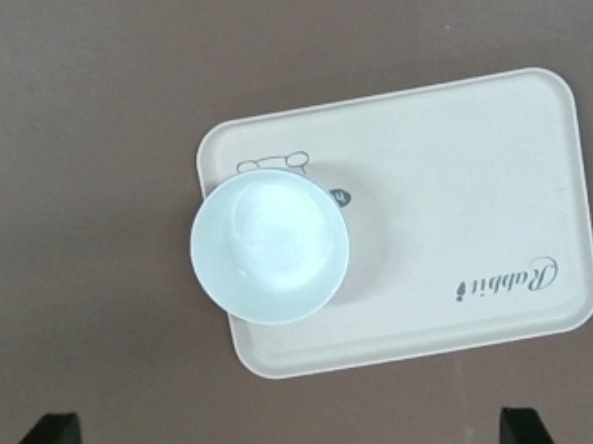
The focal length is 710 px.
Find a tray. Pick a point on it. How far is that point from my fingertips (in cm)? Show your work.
Where the fingertips would meet: at (294, 423), depth: about 16.4 cm
Tray: at (455, 184), depth: about 57.3 cm
Ahead = object depth - fingertip depth = 57.3 - 16.4 = 40.9 cm
Right of the fingertips: about 10.5 cm
Down from the fingertips: about -4.0 cm
Total distance = sqrt(ahead^2 + right^2 + down^2) = sqrt(40.9^2 + 10.5^2 + (-4.0)^2) = 42.4 cm
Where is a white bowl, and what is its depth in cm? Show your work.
Location: (270, 235)
Opposite edges: (191, 246), (348, 246)
Size in pixels = 348 - 191 = 157 px
Actual size: about 11.8 cm
Depth = focal length * actual size / size in pixels = 710 * 11.8 / 157 = 53.4 cm
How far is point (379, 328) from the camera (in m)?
0.589
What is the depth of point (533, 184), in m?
0.571
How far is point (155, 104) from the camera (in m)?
0.571
